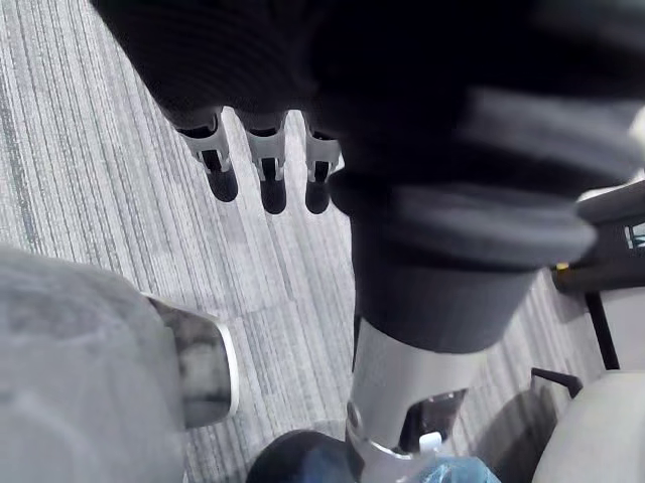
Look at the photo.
### Which one is closer up, the surface at (471,106) or the surface at (55,163)?
The surface at (471,106)

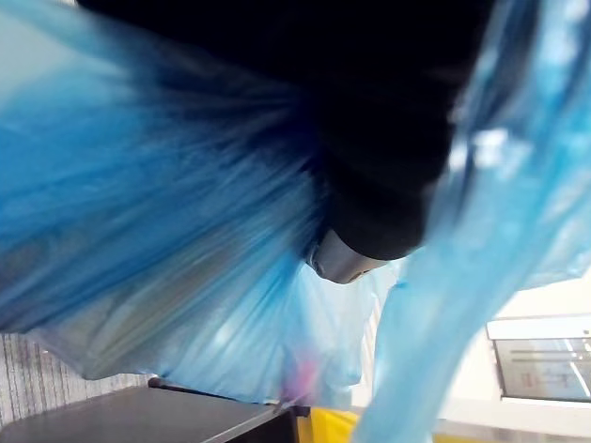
### Which one is closer up, the surface at (581,253) or the surface at (571,135)?
The surface at (571,135)

